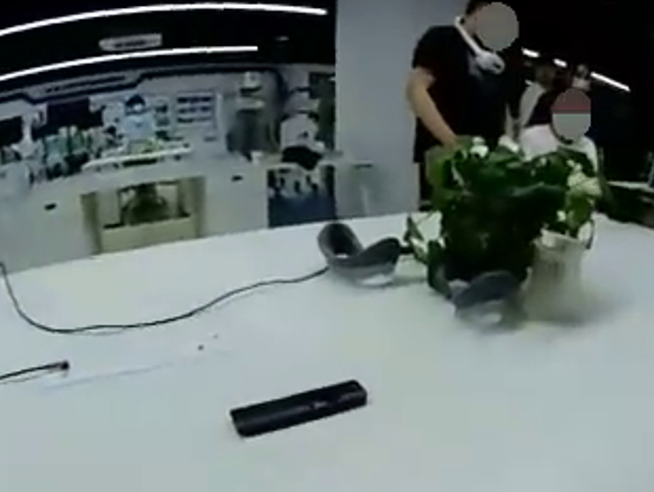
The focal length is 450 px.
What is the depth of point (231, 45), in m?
3.518
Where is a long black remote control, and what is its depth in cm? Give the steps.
Pixel: (279, 414)
Endpoints: (235, 425), (366, 392)
Size in the image = √((366 - 235)² + (425 - 392)²) = 135 px
Actual size ≈ 14.6 cm
Depth = focal length × actual size / size in the image = 450 × 14.6 / 135 = 48.7 cm
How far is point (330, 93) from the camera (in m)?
3.744
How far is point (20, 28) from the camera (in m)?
2.669
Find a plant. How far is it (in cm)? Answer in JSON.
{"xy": [501, 195], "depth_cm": 67.7}
